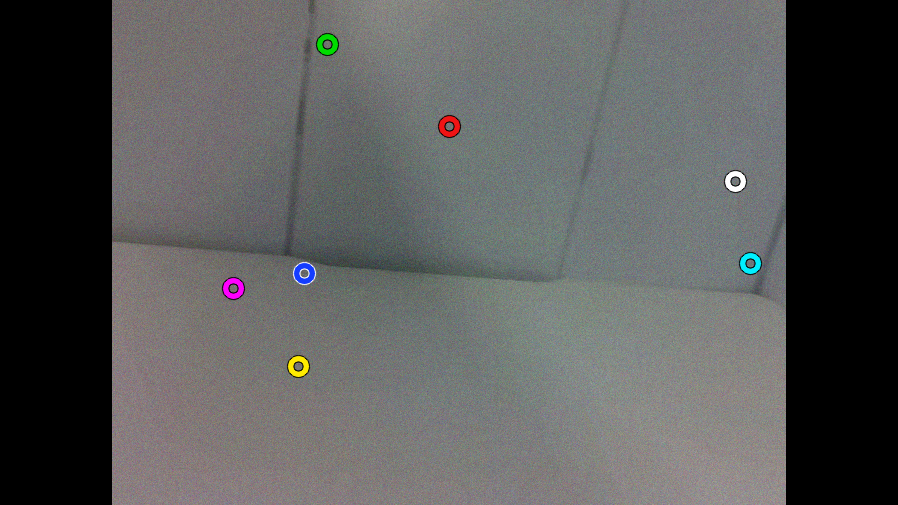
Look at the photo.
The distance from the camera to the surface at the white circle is 99 centimetres.
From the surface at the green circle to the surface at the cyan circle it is 75 centimetres.
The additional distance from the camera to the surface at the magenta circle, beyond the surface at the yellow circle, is 13 centimetres.
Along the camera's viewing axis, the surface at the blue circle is 77 centimetres out.
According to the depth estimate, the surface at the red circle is 82 centimetres from the camera.
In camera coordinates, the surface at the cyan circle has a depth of 105 centimetres.
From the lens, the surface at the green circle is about 74 centimetres away.
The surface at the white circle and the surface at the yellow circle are 75 centimetres apart.
